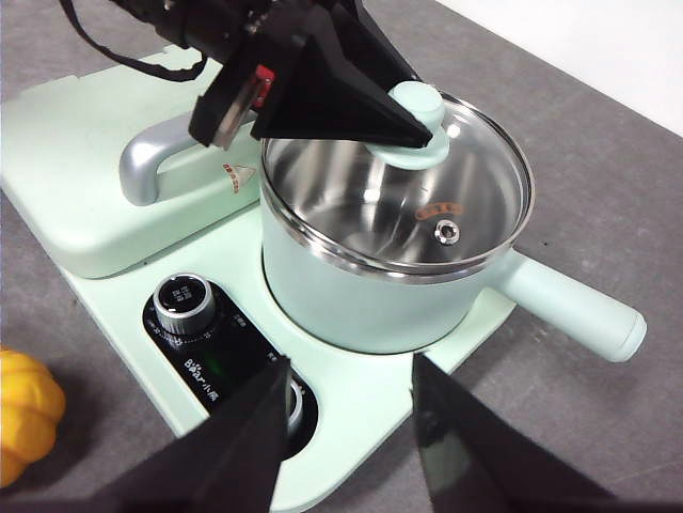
To be in line with the lid at (x=335, y=179), the fingertips should slide 0.9 centimeters left.
The sideways and vertical offset from the gripper's axis to the yellow pumpkin is 17.7 centimeters left and 10.0 centimeters down.
The fingertips would come level with the yellow pumpkin after a forward move of 11.7 centimeters.
Looking through the wrist camera, the vertical separation between the gripper's forward line and the lid at (x=335, y=179) is 0.8 centimeters up.
The along-axis distance from the fingertips to the lid at (x=335, y=179) works out to 19.2 centimeters.
